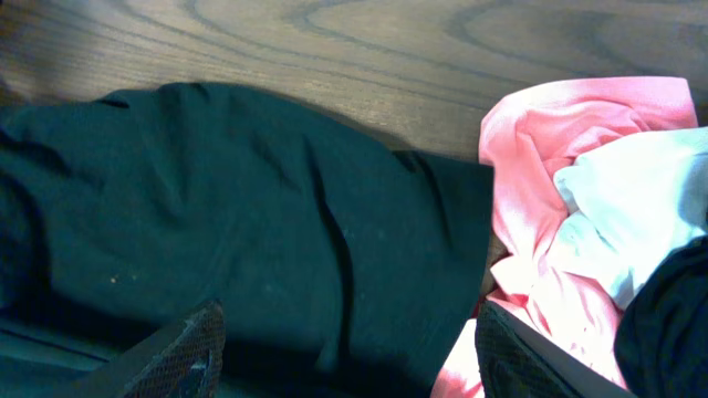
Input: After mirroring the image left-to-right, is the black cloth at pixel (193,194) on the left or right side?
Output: right
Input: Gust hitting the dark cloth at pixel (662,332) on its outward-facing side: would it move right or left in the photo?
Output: left
